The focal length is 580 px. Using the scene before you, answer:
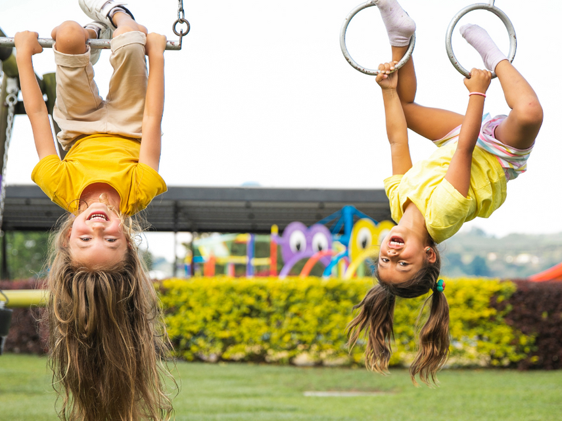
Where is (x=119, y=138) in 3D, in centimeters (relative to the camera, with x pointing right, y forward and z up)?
(-78, 283, 35)

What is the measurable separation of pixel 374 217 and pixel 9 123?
10.5 metres

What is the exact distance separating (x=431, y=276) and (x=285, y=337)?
201 inches

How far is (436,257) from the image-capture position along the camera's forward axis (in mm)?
2896

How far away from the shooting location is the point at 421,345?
315cm

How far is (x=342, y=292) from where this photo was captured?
7.78m

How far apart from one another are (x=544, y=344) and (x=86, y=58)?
702 cm

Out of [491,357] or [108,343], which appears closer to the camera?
[108,343]

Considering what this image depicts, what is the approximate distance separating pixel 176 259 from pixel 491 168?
10997 millimetres

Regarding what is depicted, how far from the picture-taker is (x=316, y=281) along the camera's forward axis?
7847 mm

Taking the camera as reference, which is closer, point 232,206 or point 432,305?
point 432,305

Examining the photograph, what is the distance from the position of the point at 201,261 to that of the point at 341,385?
9.83m

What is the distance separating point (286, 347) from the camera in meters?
7.79

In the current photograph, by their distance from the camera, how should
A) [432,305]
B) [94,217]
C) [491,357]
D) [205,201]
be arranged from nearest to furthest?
[94,217] → [432,305] → [491,357] → [205,201]

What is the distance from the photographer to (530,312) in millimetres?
7663

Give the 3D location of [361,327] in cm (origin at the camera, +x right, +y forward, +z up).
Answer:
(46, 329, -66)

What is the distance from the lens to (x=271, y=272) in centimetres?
1331

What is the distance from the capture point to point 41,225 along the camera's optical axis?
13.7 m

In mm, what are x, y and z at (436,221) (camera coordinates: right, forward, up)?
(694, 2597, -47)

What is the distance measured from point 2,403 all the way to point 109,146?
148 inches

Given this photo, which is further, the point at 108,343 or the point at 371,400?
the point at 371,400

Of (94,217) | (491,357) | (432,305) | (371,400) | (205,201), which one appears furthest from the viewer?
(205,201)

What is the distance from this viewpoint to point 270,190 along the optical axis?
11.5 m
